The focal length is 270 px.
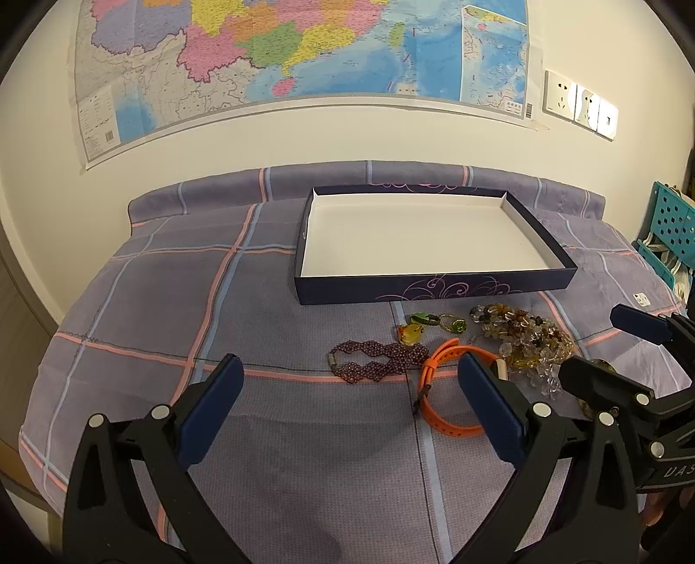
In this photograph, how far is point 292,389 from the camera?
0.554 feet

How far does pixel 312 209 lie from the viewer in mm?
330

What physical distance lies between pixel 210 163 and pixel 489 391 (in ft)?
1.61

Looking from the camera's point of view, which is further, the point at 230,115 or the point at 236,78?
the point at 230,115

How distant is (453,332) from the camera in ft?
0.66

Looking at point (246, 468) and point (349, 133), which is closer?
point (246, 468)

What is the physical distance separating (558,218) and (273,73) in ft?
1.68

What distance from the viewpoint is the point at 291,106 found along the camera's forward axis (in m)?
0.34

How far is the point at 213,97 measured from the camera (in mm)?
314

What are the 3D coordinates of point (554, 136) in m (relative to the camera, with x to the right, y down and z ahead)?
(0.397, -0.278, 0.347)

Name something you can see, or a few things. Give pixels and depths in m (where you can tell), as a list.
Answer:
- orange watch (442, 408): 0.155 m
- purple beaded bracelet (373, 362)
- teal perforated basket (668, 230)
- shallow dark blue box (434, 293): 0.225 m

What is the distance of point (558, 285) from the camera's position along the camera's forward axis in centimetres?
22.7

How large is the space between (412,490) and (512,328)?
14.2 cm

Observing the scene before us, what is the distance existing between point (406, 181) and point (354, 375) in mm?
325

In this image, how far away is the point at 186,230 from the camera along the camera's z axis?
1.076ft

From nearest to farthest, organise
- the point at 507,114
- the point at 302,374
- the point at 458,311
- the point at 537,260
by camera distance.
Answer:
1. the point at 302,374
2. the point at 458,311
3. the point at 537,260
4. the point at 507,114

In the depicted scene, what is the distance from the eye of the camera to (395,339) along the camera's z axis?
200 millimetres

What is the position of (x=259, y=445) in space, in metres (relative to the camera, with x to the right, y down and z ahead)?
(-0.056, 0.103, 0.137)
